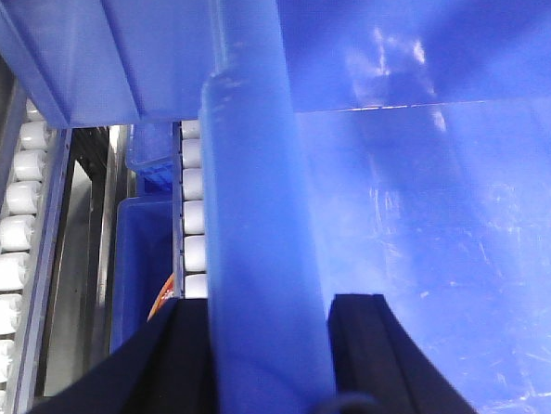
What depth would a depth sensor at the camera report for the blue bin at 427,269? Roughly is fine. Roughly 28 cm
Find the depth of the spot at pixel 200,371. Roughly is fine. Roughly 8 cm
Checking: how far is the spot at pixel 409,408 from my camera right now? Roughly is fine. Roughly 7 cm
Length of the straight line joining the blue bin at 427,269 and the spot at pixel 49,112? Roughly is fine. Roughly 38 cm
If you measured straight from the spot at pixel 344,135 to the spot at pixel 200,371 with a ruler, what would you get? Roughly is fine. Roughly 25 cm
